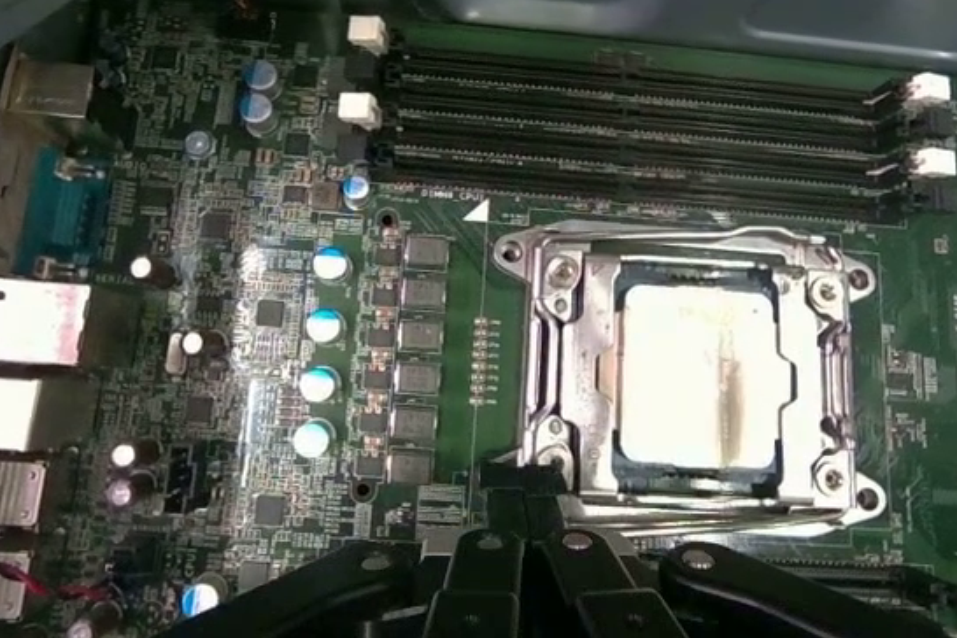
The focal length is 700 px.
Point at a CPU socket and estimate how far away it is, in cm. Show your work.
Location: (687, 404)
Opposite edges: (524, 378), (850, 378)
Span in pixels = 850 − 524 = 326 px
True span ≈ 8.4 cm
Distance from the camera = focal length × true span / span in pixels = 700 × 8.4 / 326 = 18.0 cm
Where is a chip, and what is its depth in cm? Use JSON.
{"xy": [272, 309], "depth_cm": 17.3}
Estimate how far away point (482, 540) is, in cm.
11.3
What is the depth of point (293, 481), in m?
0.17
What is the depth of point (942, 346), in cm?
18.6
